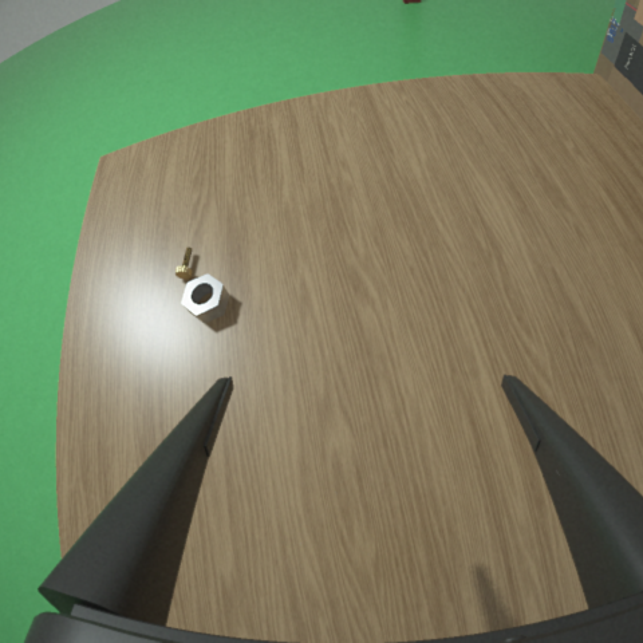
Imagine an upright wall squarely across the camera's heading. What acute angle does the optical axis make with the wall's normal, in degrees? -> 63°
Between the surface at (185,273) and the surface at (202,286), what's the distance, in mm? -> 26 millimeters
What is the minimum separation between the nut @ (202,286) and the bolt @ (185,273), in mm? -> 15 millimeters
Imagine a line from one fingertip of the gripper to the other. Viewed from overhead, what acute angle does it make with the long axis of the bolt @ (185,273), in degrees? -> 89°
